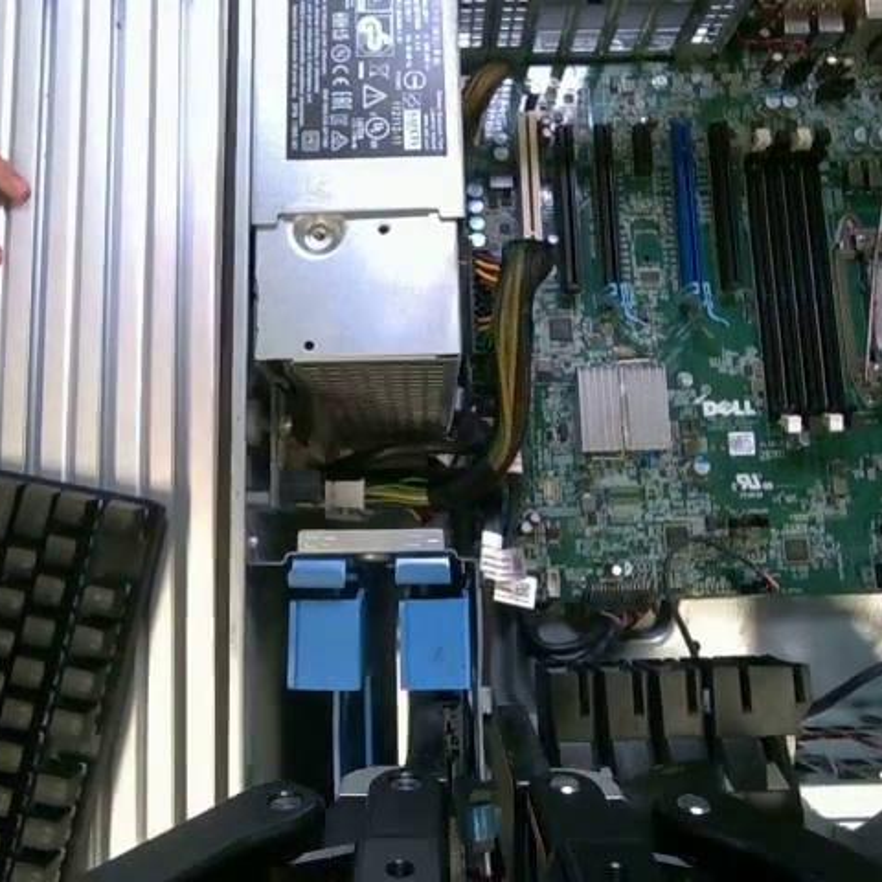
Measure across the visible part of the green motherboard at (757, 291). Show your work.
Actual size ≈ 26.3 cm
Edges: (753, 66), (762, 564)
Size in pixels = √((762 - 753)² + (564 - 66)²) = 498 px
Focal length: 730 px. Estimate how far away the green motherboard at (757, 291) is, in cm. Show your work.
Depth = focal length · actual size / size in pixels = 730 · 26.3 / 498 = 38.6 cm
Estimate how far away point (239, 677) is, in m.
0.198
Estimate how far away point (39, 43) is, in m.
0.420
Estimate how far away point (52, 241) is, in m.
0.401
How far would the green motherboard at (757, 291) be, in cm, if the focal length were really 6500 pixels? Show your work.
Depth = focal length · actual size / size in pixels = 6500 · 26.3 / 498 = 343.3 cm
